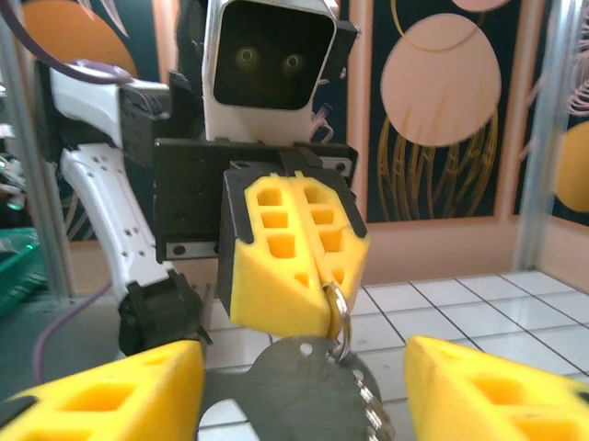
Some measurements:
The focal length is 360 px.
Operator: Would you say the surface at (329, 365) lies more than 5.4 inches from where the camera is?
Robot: Nope
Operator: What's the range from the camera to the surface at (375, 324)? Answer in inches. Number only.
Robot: 23.7
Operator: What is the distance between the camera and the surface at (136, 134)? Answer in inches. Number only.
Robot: 10.9
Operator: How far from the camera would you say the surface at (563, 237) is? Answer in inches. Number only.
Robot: 30.4
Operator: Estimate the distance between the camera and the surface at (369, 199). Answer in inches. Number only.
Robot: 30.4
